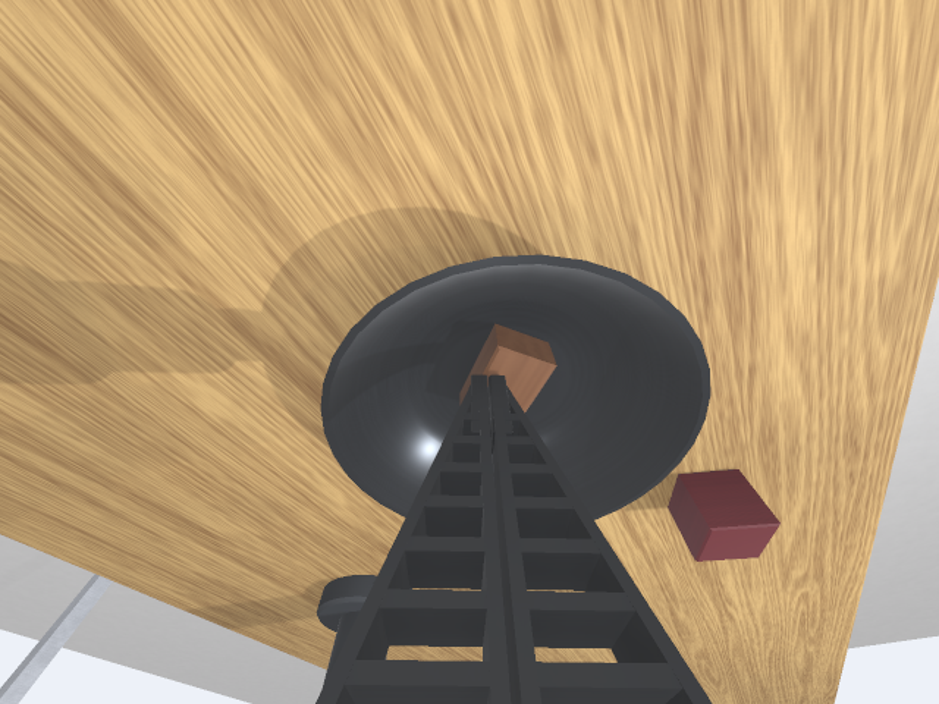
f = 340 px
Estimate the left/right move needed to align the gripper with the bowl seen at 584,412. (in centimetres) 5.5 cm right to line up with the bowl seen at 584,412.
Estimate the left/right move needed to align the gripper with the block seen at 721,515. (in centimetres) 14.0 cm right to line up with the block seen at 721,515.
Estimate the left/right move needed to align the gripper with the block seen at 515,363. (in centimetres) 1.2 cm right to line up with the block seen at 515,363.
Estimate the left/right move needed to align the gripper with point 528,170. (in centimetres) 1.4 cm right to line up with point 528,170.
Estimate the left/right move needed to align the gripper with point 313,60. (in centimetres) 5.8 cm left to line up with point 313,60.
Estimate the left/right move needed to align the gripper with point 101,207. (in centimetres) 15.3 cm left to line up with point 101,207.
